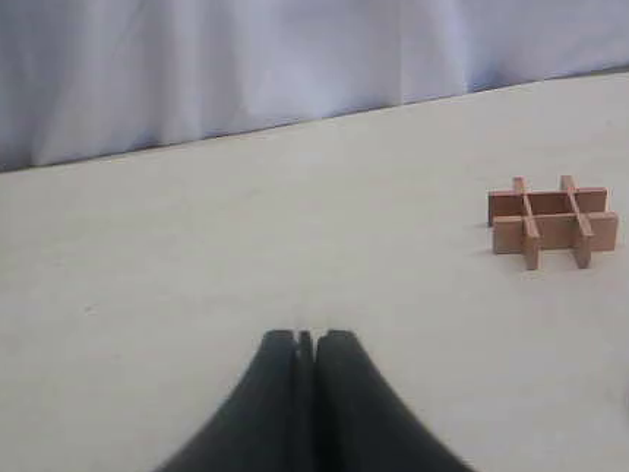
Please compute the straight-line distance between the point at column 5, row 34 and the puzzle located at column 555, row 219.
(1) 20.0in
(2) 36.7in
1
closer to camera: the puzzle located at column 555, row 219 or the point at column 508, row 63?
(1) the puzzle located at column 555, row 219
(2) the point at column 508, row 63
1
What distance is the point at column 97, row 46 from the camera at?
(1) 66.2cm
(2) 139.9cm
1
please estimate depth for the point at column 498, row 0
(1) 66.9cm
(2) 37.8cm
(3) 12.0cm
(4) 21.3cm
1
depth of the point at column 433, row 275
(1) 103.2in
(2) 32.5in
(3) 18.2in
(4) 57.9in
3
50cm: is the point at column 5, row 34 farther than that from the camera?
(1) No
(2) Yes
2
